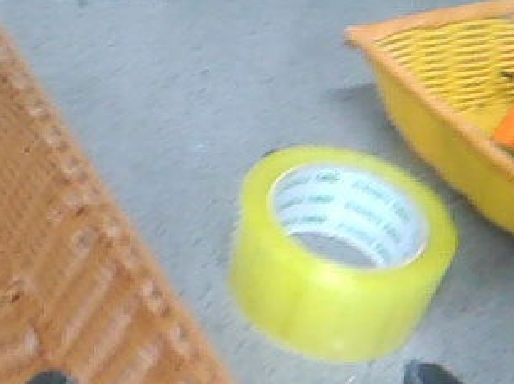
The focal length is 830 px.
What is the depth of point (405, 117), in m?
0.508
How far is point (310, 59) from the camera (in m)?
0.605
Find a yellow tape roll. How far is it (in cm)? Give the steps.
Location: (327, 309)
Opposite edges: (242, 207), (429, 300)
Size in the image = √((429 − 242)² + (300 − 207)²) = 209 px
Real size ≈ 9.9 cm
Distance = focal length × real size / size in the image = 830 × 9.9 / 209 = 39.3 cm
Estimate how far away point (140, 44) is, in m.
0.574
